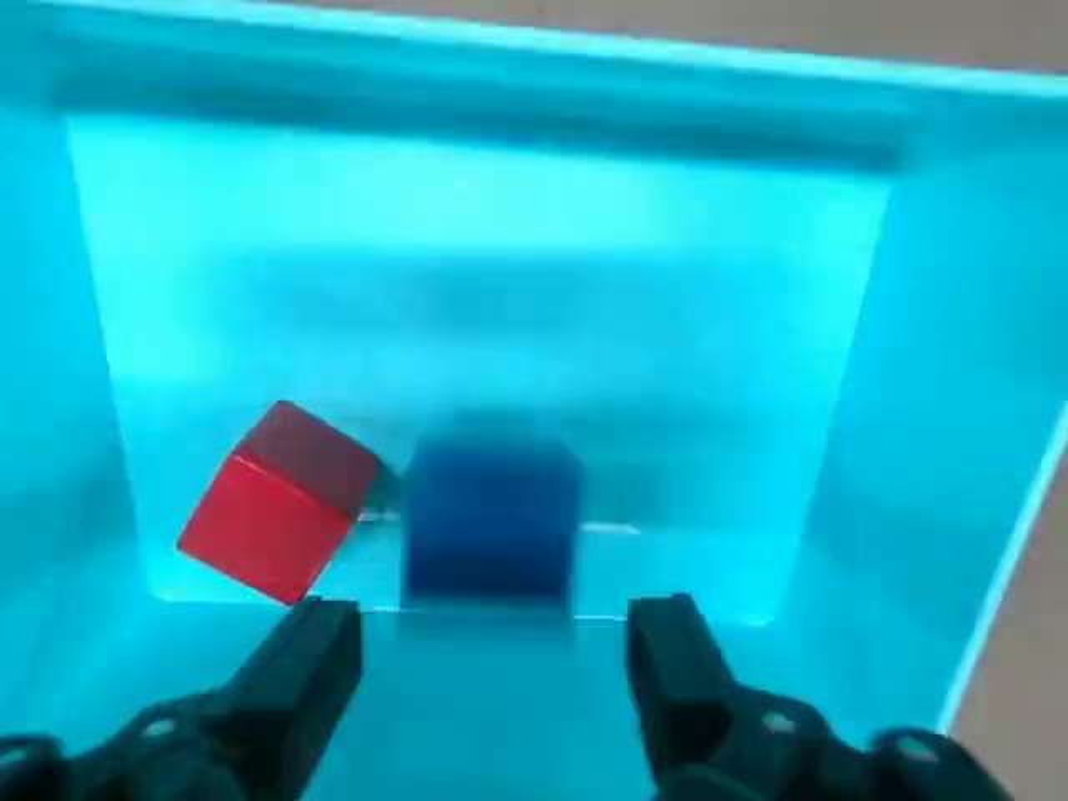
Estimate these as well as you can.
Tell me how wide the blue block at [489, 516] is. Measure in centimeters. about 6.8 cm
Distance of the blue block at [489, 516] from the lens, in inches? about 9.8 in
